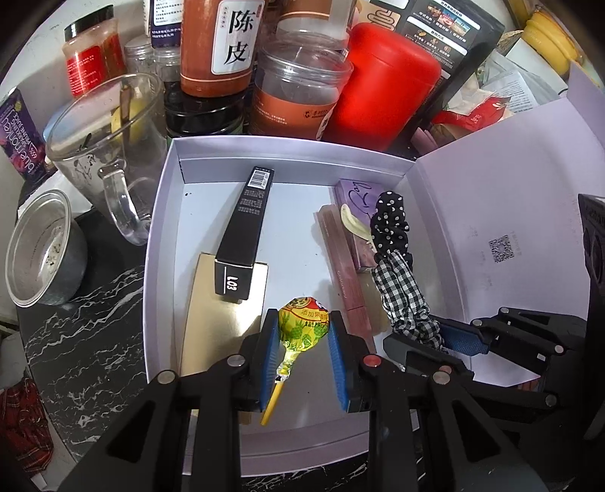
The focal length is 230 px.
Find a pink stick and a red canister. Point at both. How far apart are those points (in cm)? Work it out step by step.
Pink stick: at (340, 257), depth ≈ 18.8 cm
Red canister: at (382, 83), depth ≈ 15.9 cm
Offset in the image plane ≈ 16.3 cm
Depth offset = 18.8 − 15.9 = 2.9 cm
Total distance = √(offset in the image plane² + depth offset²) = √(16.3² + 2.9²) = 16.6 cm
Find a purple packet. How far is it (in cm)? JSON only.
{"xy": [359, 201], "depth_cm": 20.7}
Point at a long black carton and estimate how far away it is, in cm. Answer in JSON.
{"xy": [246, 223], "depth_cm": 12.3}
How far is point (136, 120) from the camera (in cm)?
8.3
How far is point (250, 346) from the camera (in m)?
0.089
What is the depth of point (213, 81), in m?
0.120
